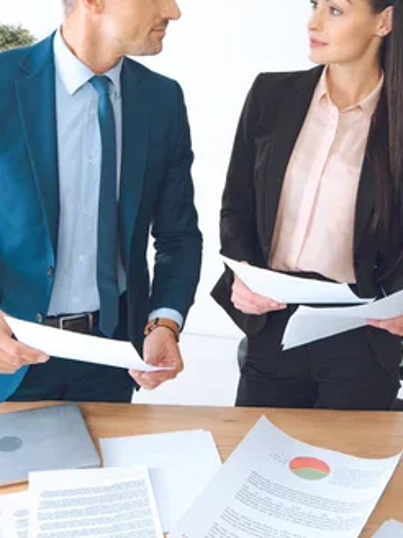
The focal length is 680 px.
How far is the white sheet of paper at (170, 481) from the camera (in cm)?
114.8
